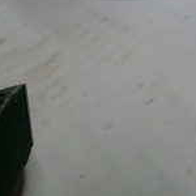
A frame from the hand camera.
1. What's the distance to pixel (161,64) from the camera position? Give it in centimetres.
~20.2 cm
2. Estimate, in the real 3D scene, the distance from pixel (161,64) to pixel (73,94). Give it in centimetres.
~6.5 cm
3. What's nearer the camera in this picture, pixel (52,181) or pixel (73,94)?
Pixel (52,181)
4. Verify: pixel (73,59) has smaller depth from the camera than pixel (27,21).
Yes
